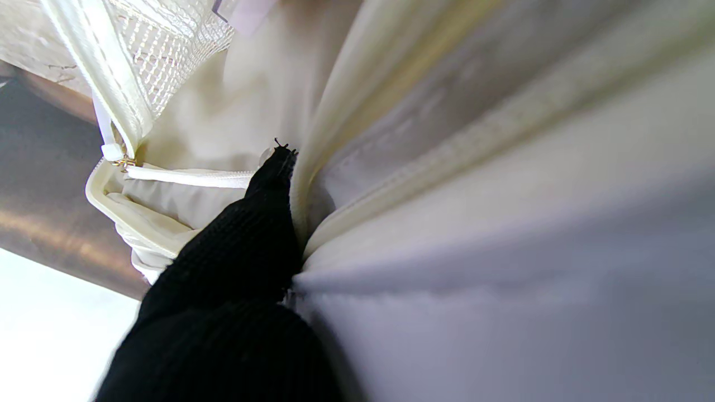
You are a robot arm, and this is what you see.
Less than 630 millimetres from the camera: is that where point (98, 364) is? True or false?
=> True
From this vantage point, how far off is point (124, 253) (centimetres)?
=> About 36.6 centimetres
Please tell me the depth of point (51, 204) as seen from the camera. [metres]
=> About 0.364 metres
